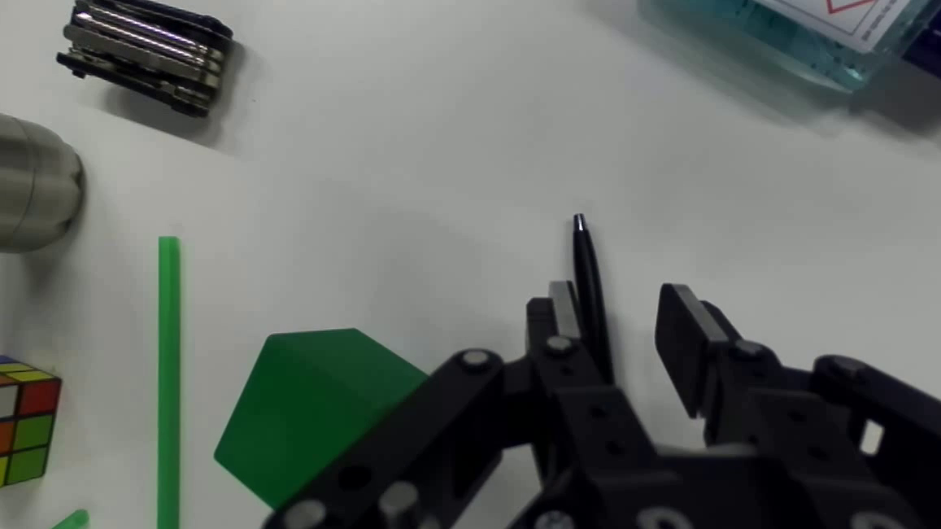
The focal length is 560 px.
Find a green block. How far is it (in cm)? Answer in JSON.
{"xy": [328, 382], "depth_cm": 17.7}
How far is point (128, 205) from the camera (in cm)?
28.5
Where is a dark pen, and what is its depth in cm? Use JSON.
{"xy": [585, 262], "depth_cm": 19.7}
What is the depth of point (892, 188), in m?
0.170
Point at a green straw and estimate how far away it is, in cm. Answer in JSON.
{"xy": [169, 347], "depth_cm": 26.4}
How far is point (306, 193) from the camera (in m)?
0.247
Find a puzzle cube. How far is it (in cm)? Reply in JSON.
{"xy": [21, 386], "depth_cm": 27.7}
